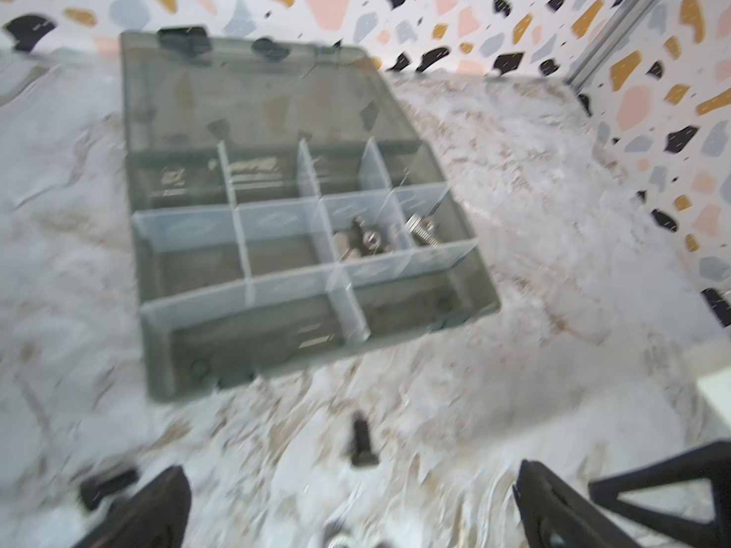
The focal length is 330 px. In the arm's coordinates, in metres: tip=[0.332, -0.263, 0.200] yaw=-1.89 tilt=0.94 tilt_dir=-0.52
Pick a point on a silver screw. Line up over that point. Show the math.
Silver screw: at (421, 230)
Going straight down, the gripper lands at: (290, 470)
Error right in the picture: about 0.117 m
Error up in the picture: about 0.211 m
Picture right, in the arm's axes = (cos(yaw), sin(yaw)) = (cos(-1.89), sin(-1.89)) = (-0.314, -0.949)
Picture up, in the arm's axes = (-sin(yaw), cos(yaw)) = (0.949, -0.314)
Move = error right * picture right + error up * picture up = 0.117 * (-0.314, -0.949) + 0.211 * (0.949, -0.314) = (0.164, -0.177) m
Goal = tip + move = (0.332, -0.263) + (0.164, -0.177) = (0.496, -0.440) m
Distance to move = sqrt(0.164^2 + (-0.177)^2) = 0.241 m
Already lined up (within 0.02 m)? 0.241 >= 0.02, so no
